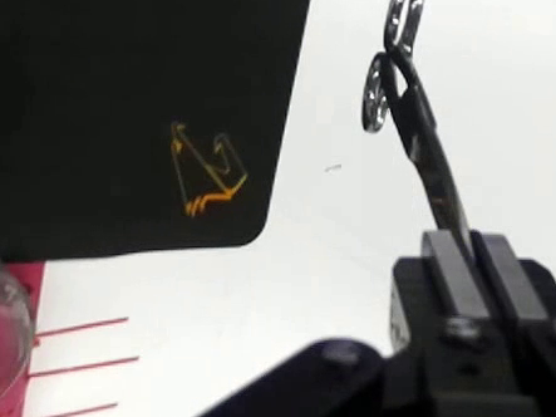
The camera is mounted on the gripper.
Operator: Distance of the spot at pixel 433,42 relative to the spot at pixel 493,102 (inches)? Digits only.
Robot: 3.3
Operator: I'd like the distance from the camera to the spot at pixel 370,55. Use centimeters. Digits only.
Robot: 55.5
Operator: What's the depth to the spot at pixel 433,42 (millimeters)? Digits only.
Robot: 579
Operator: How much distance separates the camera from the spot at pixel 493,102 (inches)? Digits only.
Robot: 24.9
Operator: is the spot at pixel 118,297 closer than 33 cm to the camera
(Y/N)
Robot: N
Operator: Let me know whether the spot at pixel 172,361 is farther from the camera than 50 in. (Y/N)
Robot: N
